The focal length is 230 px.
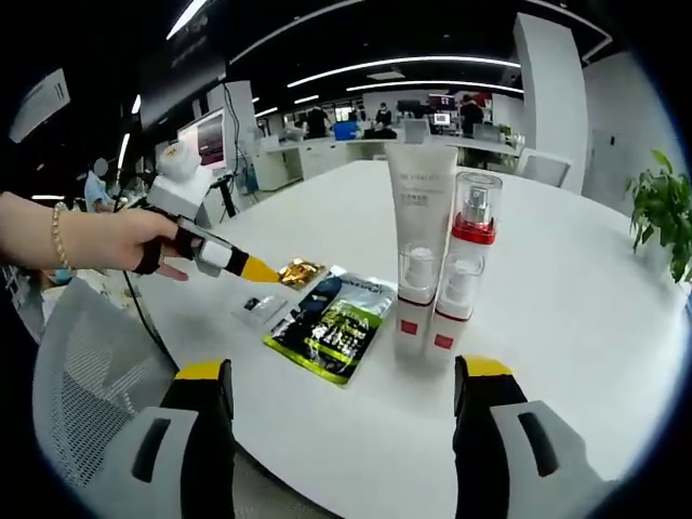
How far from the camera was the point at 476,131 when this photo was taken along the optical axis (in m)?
2.610

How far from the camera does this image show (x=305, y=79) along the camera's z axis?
396.9 centimetres

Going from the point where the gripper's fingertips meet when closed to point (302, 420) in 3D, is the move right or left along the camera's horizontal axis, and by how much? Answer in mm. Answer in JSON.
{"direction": "left", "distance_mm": 48}

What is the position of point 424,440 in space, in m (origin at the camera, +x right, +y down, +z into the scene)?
(0.068, 0.150, 0.138)

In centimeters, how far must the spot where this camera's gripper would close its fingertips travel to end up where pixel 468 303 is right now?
8.1

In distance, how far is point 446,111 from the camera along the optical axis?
374.5cm

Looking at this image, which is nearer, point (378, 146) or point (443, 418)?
point (443, 418)

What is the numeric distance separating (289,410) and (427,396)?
0.129 metres

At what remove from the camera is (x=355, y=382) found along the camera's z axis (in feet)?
0.654

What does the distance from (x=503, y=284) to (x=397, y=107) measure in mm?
5438

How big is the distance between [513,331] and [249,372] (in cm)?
30.7

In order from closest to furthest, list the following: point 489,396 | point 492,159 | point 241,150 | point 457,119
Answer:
point 489,396 < point 492,159 < point 241,150 < point 457,119

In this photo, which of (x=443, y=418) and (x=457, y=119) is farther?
(x=457, y=119)

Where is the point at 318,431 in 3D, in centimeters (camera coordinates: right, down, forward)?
(-2.1, 15.0, 15.8)

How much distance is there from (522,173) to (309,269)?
111.4 centimetres

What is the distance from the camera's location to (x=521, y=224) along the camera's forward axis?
0.409 metres

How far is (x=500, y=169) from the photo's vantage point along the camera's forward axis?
234.7 cm

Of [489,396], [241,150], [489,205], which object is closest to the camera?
[489,396]

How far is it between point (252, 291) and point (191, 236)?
6.06 inches

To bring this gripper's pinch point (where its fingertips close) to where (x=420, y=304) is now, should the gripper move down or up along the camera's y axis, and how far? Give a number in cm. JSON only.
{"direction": "up", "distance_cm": 2.2}

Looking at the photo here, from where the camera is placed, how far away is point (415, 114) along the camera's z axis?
412.6 centimetres

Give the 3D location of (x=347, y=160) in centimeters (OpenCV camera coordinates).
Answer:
(6.0, -119.2, 255.2)

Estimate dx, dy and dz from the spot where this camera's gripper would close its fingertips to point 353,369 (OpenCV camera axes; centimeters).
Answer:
(-0.1, 5.3, 8.2)

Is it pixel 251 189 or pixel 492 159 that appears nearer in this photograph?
pixel 492 159

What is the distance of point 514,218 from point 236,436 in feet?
2.117

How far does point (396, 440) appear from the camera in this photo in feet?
0.471

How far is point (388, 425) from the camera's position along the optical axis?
0.157 m
